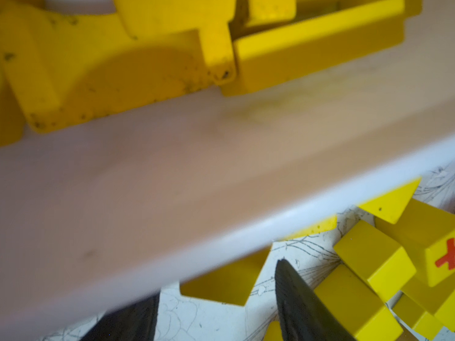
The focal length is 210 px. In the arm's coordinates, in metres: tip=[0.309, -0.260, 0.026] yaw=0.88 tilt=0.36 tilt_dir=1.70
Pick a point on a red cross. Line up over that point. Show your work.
Red cross: pixel (454, 250)
Where the gripper would land: (220, 270)
Gap right in the image ≈ 0.122 m
Gap up in the image ≈ 0.000 m
Image right, in the arm's axes = (cos(yaw), sin(yaw)) = (cos(0.88), sin(0.88)) = (0.637, 0.771)
Image up, in the arm's axes = (-sin(yaw), cos(yaw)) = (-0.771, 0.637)
Move = gap right × image right + gap up × image up = 0.122 × (0.637, 0.771) + 0.000 × (-0.771, 0.637) = (0.078, 0.094) m
Goal = tip + move = (0.309, -0.260) + (0.078, 0.094) = (0.387, -0.166) m
Length of the move = √(0.078² + 0.094²) = 0.122 m
Lined up to begin with (within 0.02 m)? 0.122 ≥ 0.02, so no
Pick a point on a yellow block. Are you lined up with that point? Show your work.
Yellow block: pixel (432, 232)
Where the gripper would land: (220, 270)
Gap right in the image ≈ 0.110 m
Gap up in the image ≈ 0.009 m
Image right, in the arm's axes = (cos(yaw), sin(yaw)) = (cos(0.88), sin(0.88)) = (0.637, 0.771)
Image up, in the arm's axes = (-sin(yaw), cos(yaw)) = (-0.771, 0.637)
Move = gap right × image right + gap up × image up = 0.110 × (0.637, 0.771) + 0.009 × (-0.771, 0.637) = (0.063, 0.091) m
Goal = tip + move = (0.309, -0.260) + (0.063, 0.091) = (0.372, -0.169) m
Length of the move = √(0.063² + 0.091²) = 0.111 m
Lined up (within 0.02 m)? 0.111 ≥ 0.02, so no
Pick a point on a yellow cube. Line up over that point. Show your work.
Yellow cube: pixel (373, 255)
Where the gripper would land: (220, 270)
Gap right in the image ≈ 0.082 m
Gap up in the image ≈ -0.004 m
Image right, in the arm's axes = (cos(yaw), sin(yaw)) = (cos(0.88), sin(0.88)) = (0.637, 0.771)
Image up, in the arm's axes = (-sin(yaw), cos(yaw)) = (-0.771, 0.637)
Move = gap right × image right + gap up × image up = 0.082 × (0.637, 0.771) + (-0.004) × (-0.771, 0.637) = (0.055, 0.061) m
Goal = tip + move = (0.309, -0.260) + (0.055, 0.061) = (0.364, -0.199) m
Length of the move = √(0.055² + 0.061²) = 0.082 m
Lined up to begin with (within 0.02 m)? 0.082 ≥ 0.02, so no
